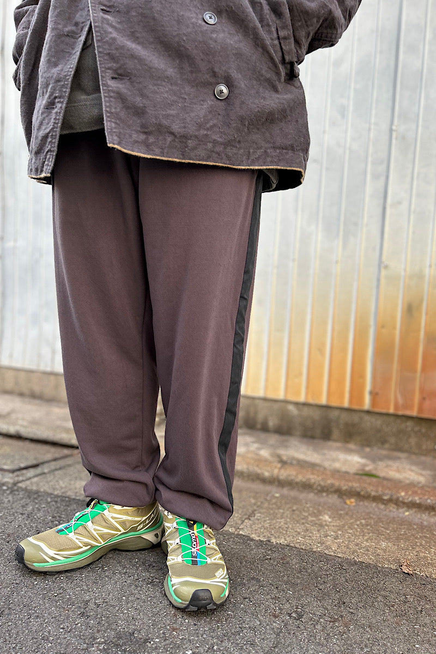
Prompt: Not the length, the width: how wide is the brown sweatpants seen at (153, 318)? Tell me briefly.
Response: My estimate is 34 centimeters.

Prompt: Not the length, the width: how wide is the green and beige sneaker seen at (92, 537)? Tell me briefly.
Response: My estimate is 11 centimeters.

Prompt: What distance is there between the green and beige sneaker seen at (92, 537) and the brown sweatpants seen at (153, 318)? Tell me briefly.
Response: My estimate is 42 centimeters.

Prompt: How long is the green and beige sneaker seen at (92, 537) in reality? Tell me briefly.
Response: About 28 centimeters.

Prompt: what depth is the green and beige sneaker seen at (92, 537) at
Tell me briefly.
Response: Around 141 centimeters.

